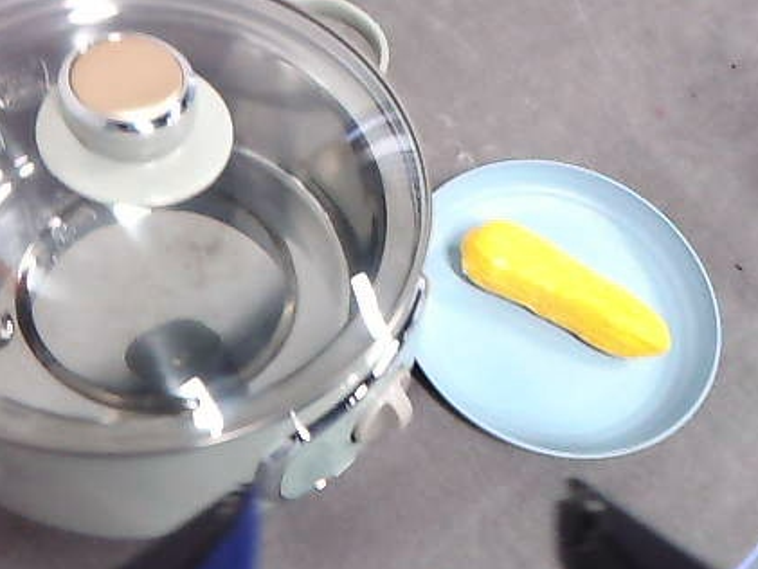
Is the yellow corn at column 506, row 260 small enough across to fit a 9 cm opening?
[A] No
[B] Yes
[B] Yes
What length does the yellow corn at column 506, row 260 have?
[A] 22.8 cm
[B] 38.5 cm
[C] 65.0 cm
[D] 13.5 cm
[D] 13.5 cm
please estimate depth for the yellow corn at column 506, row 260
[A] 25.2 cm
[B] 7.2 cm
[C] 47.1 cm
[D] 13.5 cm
[C] 47.1 cm
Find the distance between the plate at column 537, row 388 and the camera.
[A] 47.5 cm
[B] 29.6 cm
[A] 47.5 cm
